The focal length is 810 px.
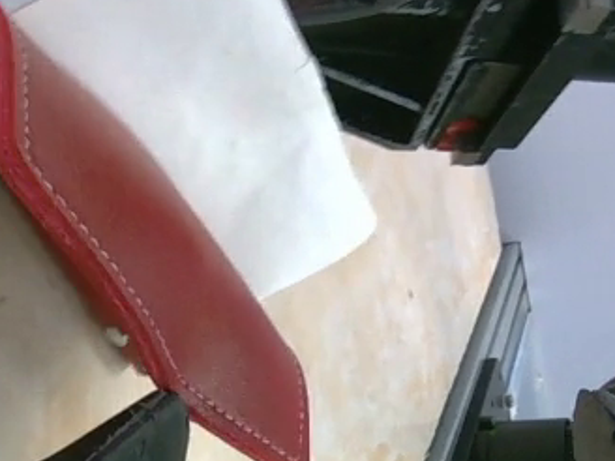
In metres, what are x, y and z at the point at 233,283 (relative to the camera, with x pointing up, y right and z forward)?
(-0.012, -0.016, 0.183)

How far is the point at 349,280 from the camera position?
37.5 centimetres

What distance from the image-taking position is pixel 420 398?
453 mm

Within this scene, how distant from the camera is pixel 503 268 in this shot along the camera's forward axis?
28.86 inches

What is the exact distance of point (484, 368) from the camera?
0.591 metres

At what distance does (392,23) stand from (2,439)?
134 millimetres

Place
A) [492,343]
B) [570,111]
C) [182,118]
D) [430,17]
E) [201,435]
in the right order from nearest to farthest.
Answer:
[182,118] → [430,17] → [201,435] → [492,343] → [570,111]

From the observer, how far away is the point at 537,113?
0.204 m

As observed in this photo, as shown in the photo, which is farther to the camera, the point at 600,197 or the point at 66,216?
the point at 600,197

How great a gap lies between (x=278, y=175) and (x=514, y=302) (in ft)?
1.914

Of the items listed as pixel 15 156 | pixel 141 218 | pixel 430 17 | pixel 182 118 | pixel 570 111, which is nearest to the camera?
pixel 15 156

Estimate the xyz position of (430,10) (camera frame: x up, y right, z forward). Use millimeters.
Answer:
(49, 28, 183)

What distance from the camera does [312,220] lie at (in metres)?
0.203

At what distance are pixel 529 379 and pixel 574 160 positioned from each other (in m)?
0.211

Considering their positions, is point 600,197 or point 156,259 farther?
point 600,197

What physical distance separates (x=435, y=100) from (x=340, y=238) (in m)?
0.044

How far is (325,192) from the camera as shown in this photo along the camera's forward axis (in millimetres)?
201

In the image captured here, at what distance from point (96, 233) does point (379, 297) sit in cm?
28.7

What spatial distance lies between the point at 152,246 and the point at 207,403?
3.1 cm

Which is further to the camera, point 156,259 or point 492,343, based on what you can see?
point 492,343

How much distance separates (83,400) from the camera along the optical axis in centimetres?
20.0

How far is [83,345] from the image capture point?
0.203 meters

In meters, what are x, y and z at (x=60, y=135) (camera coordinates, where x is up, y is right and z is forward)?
(0.015, -0.039, 0.135)
